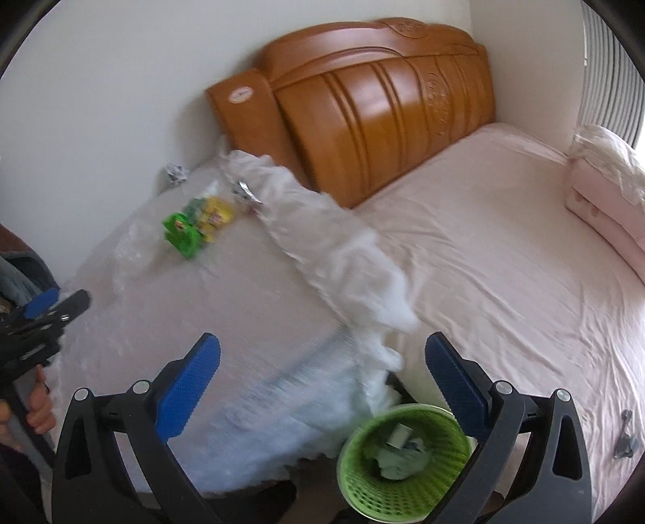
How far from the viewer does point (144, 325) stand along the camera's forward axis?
29.1cm

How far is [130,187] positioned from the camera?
0.50m

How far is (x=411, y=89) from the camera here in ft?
2.13

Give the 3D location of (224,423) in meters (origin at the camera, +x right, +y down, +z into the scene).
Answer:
(-0.103, 0.167, 0.211)

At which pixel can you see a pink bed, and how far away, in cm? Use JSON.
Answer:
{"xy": [504, 261], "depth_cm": 55.6}

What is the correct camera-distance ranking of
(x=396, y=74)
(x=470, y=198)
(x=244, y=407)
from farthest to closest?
(x=470, y=198) > (x=396, y=74) > (x=244, y=407)

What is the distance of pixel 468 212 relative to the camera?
2.229 feet

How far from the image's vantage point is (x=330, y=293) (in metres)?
0.26

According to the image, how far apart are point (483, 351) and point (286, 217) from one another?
19.48 inches

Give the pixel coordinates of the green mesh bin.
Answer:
(405, 458)

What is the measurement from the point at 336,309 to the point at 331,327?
0.062 ft

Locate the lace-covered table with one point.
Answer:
(242, 290)

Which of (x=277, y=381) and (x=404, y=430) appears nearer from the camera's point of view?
(x=277, y=381)

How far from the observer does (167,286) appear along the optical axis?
32.7cm

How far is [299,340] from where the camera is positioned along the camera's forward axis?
0.779 ft

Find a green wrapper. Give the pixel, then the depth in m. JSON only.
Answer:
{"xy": [182, 237], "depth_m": 0.322}

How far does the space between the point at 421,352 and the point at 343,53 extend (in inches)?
31.79

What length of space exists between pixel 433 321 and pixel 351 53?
2.494 feet

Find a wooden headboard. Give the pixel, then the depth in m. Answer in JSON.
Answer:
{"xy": [375, 100], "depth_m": 0.609}

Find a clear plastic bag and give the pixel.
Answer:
[133, 249]

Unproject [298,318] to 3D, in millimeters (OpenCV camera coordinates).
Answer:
(-23, 55, 252)

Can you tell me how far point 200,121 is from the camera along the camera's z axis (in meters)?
0.52

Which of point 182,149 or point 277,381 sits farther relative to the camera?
point 182,149
